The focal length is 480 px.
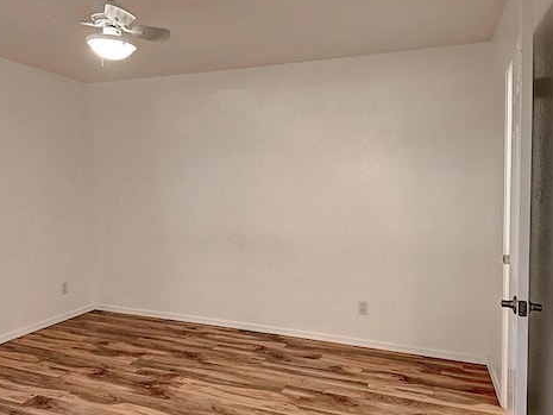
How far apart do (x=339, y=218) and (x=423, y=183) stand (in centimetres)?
73

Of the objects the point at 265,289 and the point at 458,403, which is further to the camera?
the point at 265,289

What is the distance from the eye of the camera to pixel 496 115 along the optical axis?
3.51 metres

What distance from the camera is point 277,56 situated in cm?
401

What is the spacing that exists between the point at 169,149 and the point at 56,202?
125 cm

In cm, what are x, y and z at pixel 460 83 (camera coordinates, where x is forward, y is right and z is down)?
(381, 140, -94)

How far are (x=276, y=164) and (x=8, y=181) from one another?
93.9 inches

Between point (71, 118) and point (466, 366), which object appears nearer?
point (466, 366)

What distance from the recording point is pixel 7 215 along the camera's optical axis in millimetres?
4032

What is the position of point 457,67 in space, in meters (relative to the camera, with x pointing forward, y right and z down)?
(3.83, 1.38, -1.07)

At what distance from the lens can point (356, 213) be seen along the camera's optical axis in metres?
4.10

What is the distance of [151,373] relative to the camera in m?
3.39

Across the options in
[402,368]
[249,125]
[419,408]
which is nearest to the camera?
[419,408]

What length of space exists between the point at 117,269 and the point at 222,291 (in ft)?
4.16

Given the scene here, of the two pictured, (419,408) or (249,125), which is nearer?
(419,408)

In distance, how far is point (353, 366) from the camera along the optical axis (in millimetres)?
3643

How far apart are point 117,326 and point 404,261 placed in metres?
2.76

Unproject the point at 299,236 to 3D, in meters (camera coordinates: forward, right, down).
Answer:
(4.30, 0.20, 0.26)

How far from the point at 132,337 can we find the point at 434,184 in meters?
2.91

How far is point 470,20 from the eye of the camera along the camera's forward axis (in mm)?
3290

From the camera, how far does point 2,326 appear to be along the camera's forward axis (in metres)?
3.99

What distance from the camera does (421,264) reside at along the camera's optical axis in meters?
3.96

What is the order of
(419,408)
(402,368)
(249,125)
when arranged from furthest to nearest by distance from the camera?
(249,125)
(402,368)
(419,408)
